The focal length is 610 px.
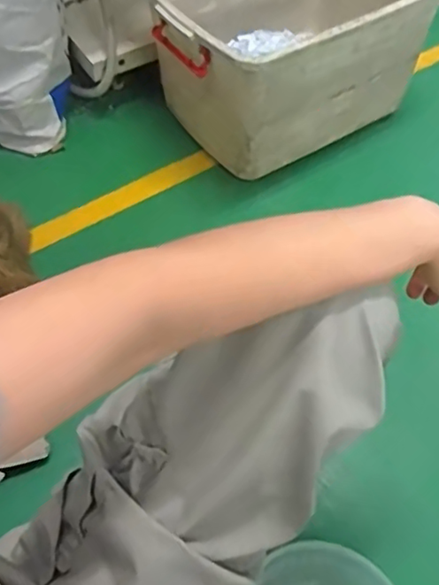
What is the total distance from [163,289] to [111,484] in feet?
0.64

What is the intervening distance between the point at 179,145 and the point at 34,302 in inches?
41.44

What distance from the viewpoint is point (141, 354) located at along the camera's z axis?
354 mm

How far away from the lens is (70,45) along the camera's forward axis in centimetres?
121.1

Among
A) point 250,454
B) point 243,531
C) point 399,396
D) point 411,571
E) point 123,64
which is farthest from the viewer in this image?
point 123,64

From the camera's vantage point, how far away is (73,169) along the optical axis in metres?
1.30

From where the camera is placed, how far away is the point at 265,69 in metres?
0.95

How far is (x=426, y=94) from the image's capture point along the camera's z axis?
56.50 inches

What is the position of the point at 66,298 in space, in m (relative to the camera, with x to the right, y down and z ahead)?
(-0.082, 0.002, 0.328)

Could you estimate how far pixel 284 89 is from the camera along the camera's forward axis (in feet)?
3.36

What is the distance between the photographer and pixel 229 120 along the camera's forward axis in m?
1.08

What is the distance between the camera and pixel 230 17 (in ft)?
4.33

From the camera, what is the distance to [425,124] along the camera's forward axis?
137.1cm

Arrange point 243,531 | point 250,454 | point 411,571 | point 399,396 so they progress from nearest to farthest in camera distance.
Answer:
point 250,454, point 243,531, point 411,571, point 399,396

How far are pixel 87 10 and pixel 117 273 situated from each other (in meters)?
1.30

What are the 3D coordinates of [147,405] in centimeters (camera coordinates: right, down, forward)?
(-5.5, 8.2, 47.7)

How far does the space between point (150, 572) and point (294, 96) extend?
835 millimetres

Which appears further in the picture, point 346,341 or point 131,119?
point 131,119

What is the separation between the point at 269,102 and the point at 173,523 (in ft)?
2.52

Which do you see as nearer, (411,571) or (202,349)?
(202,349)

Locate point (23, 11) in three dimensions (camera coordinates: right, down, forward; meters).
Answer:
(-0.374, -0.532, 1.069)

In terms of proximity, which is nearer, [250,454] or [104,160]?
[250,454]

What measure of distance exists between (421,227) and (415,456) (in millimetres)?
632
